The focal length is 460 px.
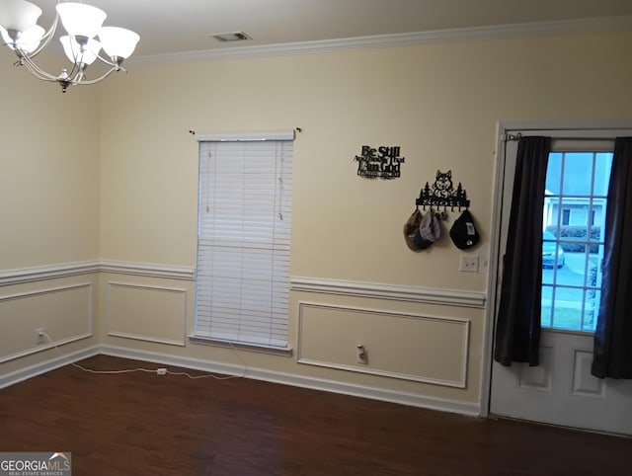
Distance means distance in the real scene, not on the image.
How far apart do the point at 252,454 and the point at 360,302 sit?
4.41ft

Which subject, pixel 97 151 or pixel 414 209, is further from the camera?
pixel 97 151

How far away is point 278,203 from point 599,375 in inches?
100.0

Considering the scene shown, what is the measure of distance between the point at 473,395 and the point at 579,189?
1594mm

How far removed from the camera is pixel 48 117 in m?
3.72

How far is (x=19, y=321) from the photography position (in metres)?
3.61

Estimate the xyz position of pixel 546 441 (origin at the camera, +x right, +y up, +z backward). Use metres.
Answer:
(1.48, -1.31, -2.96)

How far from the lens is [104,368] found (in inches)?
156

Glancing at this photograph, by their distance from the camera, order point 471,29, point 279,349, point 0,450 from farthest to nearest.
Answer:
point 279,349, point 471,29, point 0,450

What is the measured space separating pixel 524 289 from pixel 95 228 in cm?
363

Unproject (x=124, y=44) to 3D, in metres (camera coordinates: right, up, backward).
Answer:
(-0.89, 0.90, -2.15)

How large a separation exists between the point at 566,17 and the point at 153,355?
160 inches

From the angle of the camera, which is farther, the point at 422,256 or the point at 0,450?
the point at 422,256

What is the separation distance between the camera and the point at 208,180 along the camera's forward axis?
12.8 feet

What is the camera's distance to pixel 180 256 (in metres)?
4.01

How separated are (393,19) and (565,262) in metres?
1.98

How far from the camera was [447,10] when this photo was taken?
112 inches

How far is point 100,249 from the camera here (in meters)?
4.30

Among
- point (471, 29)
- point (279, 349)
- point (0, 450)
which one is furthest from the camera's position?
point (279, 349)

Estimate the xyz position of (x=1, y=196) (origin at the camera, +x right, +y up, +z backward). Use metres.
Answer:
(-2.32, 0.31, -3.42)

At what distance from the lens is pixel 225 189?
152 inches

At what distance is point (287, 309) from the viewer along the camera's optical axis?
374 cm

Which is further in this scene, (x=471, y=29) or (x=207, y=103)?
(x=207, y=103)
